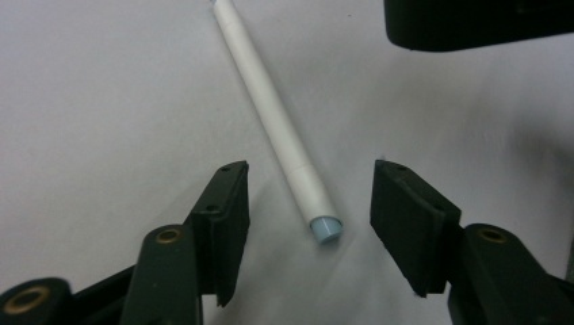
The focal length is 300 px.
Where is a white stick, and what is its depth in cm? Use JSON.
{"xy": [307, 187], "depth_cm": 11.5}
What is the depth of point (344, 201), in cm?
12.6
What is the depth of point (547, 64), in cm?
18.7
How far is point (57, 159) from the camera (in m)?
0.121
